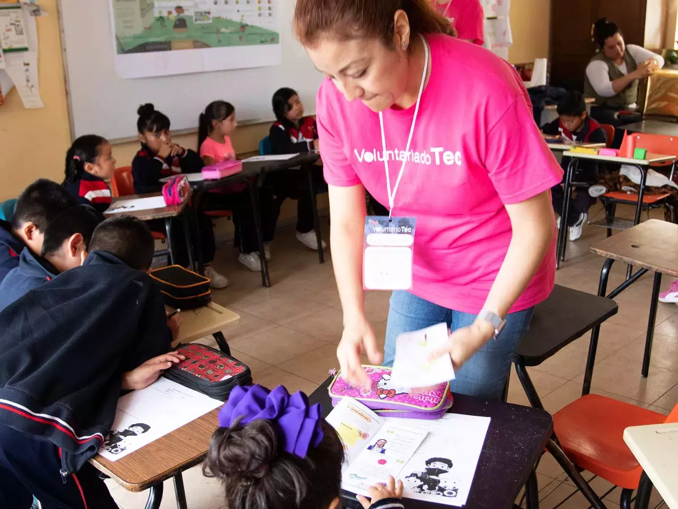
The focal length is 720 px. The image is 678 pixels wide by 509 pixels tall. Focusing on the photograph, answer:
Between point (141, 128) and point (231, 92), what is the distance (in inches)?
34.8

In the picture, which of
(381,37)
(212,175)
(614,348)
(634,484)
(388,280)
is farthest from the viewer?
(212,175)

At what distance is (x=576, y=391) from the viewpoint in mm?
2884

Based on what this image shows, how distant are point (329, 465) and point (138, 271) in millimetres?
903

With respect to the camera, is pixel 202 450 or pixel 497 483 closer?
pixel 497 483

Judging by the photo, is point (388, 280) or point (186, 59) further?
point (186, 59)

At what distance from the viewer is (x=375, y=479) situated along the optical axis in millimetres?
1254

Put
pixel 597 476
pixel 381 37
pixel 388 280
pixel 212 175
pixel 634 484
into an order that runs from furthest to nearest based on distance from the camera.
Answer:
pixel 212 175 > pixel 597 476 > pixel 634 484 > pixel 388 280 > pixel 381 37

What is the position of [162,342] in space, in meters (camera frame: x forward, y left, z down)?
(1.85, 0.45, 0.23)

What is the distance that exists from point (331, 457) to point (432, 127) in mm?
592

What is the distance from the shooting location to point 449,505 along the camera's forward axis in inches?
46.6

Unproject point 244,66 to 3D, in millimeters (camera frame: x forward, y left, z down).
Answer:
(4901, 647, -1284)

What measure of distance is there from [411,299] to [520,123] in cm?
48

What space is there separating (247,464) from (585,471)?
161 cm

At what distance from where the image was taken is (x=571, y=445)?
1.80 m

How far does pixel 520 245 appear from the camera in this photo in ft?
4.19

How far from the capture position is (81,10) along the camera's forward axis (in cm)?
407

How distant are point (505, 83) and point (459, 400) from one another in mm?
646

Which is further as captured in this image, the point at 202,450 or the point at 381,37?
the point at 202,450

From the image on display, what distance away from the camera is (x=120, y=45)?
14.0 feet

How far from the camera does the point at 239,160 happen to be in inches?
177

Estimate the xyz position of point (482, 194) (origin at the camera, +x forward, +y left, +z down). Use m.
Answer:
(1.32, -0.27, -0.11)

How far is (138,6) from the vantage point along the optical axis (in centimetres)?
430
